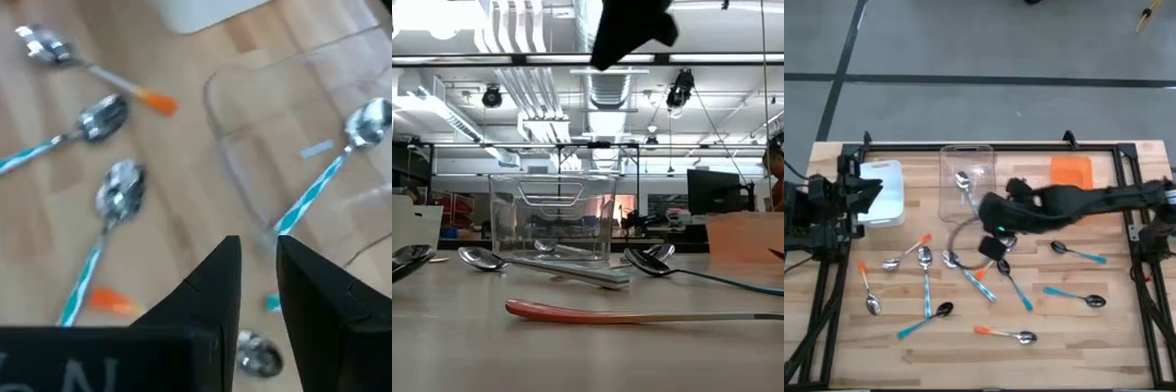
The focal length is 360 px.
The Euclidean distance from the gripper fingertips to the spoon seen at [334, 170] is 26.5 centimeters.
